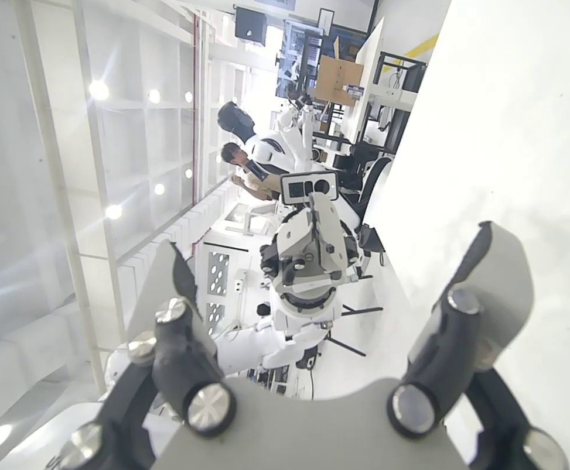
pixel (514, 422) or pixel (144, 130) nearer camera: pixel (514, 422)
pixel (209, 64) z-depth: 544 centimetres
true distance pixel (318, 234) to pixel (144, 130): 527 centimetres
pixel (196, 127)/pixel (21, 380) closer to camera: pixel (21, 380)
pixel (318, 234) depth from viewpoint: 18 centimetres
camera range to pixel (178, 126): 523 centimetres
